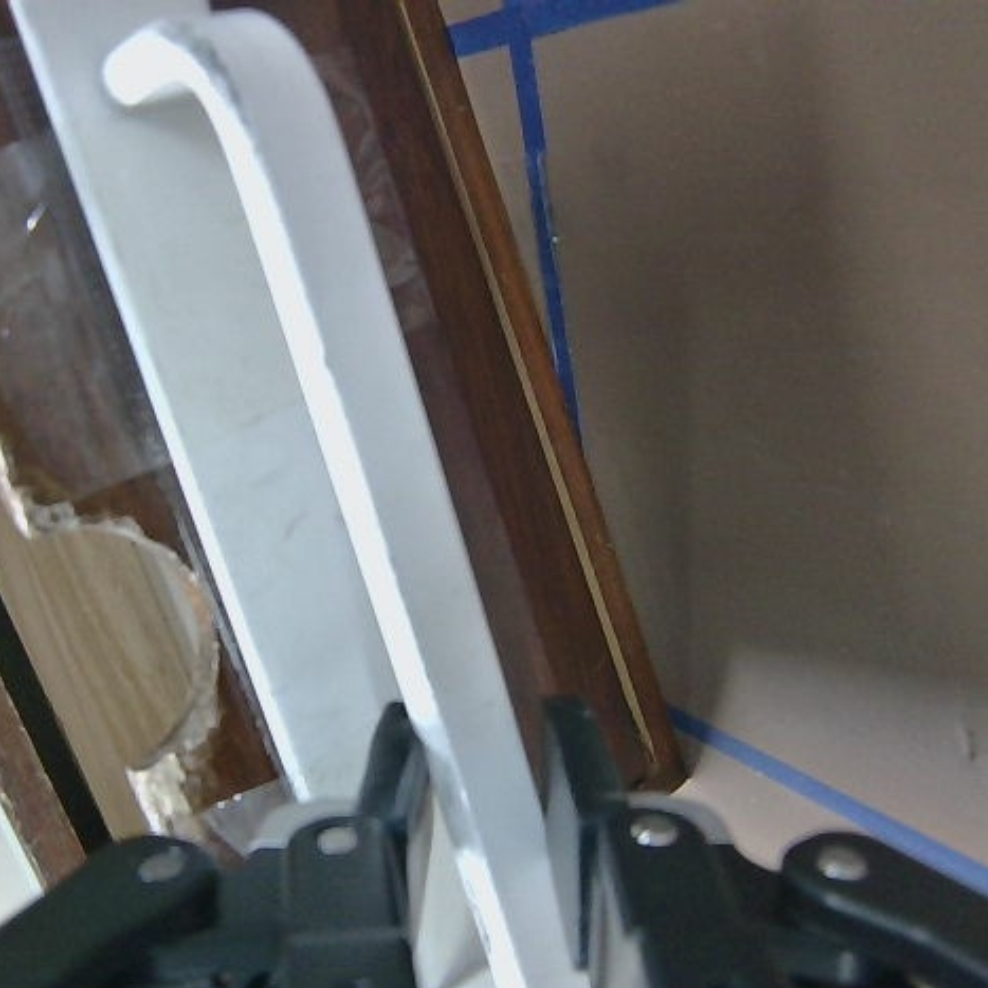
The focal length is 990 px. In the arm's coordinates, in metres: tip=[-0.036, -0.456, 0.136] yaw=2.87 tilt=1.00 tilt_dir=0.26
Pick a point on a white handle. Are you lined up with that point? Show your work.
White handle: at (335, 464)
Spot straight below the gripper: (970, 440)
Offset right in the image ≈ -0.014 m
Offset up in the image ≈ 0.053 m (measured in the arm's xy plane; from this camera angle, the point appears below the landing spot)
Image right, in the arm's axes = (cos(yaw), sin(yaw)) = (cos(2.87), sin(2.87)) = (-0.963, 0.268)
Image up, in the arm's axes = (-sin(yaw), cos(yaw)) = (-0.268, -0.963)
Move = offset right * image right + offset up * image up = -0.014 * (-0.963, 0.268) + 0.053 * (-0.268, -0.963) = (-0.001, -0.055) m
New position = tip + move = (-0.036, -0.456) + (-0.001, -0.055) = (-0.037, -0.511) m
Length of the move = sqrt((-0.001)^2 + (-0.055)^2) = 0.055 m
Lined up (within 0.02 m)? 0.055 >= 0.02, so no
